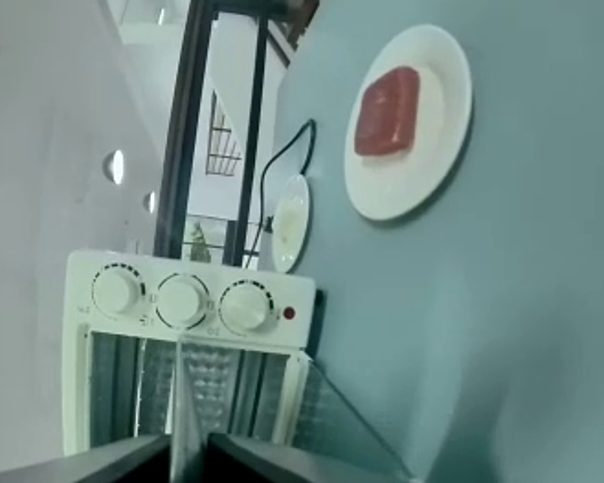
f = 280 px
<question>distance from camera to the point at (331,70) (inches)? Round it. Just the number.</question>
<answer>15</answer>
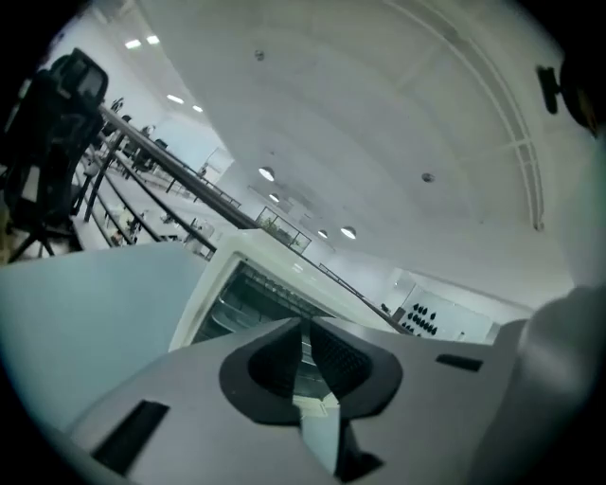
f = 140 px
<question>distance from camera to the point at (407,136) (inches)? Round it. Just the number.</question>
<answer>68</answer>
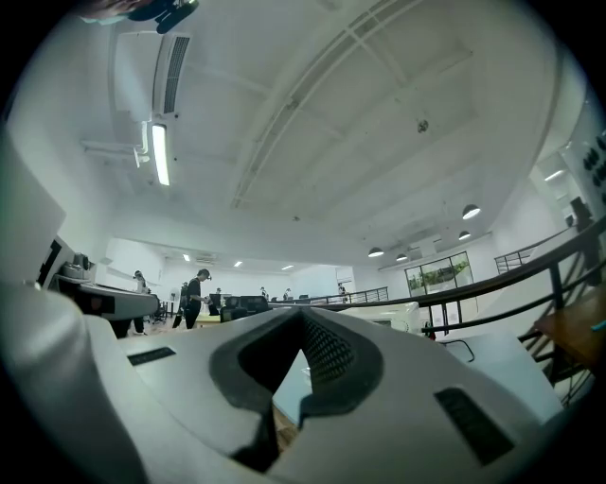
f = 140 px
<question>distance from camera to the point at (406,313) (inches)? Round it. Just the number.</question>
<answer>17</answer>
